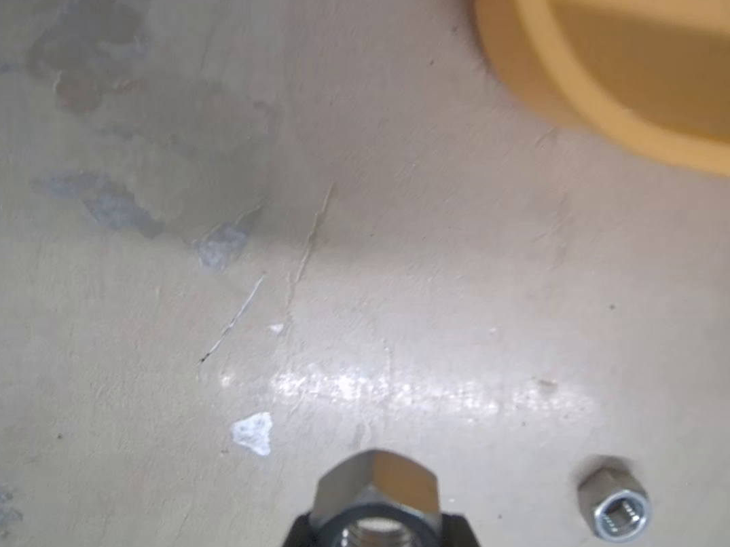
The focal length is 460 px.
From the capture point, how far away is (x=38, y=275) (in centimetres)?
16.2

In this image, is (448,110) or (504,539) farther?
(504,539)

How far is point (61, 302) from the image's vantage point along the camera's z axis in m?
0.16

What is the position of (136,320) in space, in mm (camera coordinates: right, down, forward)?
(-80, 16, 166)

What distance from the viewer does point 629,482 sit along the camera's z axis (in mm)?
179

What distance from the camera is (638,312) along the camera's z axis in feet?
0.55

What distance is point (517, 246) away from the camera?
0.530ft

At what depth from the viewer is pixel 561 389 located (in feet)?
0.57

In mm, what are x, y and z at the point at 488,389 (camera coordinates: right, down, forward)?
(48, 42, 174)

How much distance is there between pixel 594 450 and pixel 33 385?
0.21 m

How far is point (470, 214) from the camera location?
15.9 cm

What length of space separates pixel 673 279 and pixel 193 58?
0.599ft

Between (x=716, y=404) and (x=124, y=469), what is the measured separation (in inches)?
9.27

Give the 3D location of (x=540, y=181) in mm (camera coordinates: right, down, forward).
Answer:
(62, -30, 157)

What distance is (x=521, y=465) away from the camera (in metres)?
0.18

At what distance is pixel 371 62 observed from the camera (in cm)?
14.8

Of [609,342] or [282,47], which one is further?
[609,342]

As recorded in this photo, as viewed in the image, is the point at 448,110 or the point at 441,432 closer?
the point at 448,110

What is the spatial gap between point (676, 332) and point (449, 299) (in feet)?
0.30

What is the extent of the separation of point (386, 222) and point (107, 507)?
150mm

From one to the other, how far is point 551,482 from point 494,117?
138mm
